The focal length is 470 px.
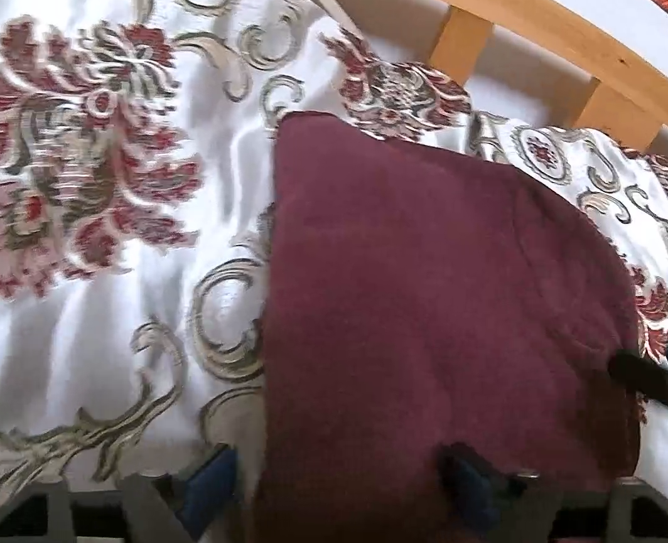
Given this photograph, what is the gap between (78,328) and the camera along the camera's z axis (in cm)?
18.4

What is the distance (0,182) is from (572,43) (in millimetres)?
515

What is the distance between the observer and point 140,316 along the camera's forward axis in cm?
20.3

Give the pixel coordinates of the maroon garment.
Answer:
[429, 297]

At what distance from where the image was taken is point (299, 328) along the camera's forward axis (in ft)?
0.568

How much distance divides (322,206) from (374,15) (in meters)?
0.319

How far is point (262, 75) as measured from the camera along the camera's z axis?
0.337m

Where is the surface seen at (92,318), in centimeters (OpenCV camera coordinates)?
(-10.8, 1.8, 19.0)

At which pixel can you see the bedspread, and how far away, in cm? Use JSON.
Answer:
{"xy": [20, 316], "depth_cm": 16.8}

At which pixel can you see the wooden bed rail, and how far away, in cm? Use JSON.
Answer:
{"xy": [523, 26], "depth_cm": 41.1}

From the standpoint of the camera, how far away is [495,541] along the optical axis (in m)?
0.066

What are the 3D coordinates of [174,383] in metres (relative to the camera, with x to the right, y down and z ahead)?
(-0.069, 0.047, 0.190)

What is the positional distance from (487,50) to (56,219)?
0.446 metres

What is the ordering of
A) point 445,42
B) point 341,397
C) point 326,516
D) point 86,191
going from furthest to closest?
point 445,42 → point 86,191 → point 341,397 → point 326,516

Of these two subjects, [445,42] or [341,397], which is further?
[445,42]

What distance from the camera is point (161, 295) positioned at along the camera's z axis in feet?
0.710

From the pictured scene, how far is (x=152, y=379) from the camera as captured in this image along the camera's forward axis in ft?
0.611

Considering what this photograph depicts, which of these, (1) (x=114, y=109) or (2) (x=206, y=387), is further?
(1) (x=114, y=109)

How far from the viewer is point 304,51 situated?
361 mm

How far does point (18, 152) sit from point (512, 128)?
420mm
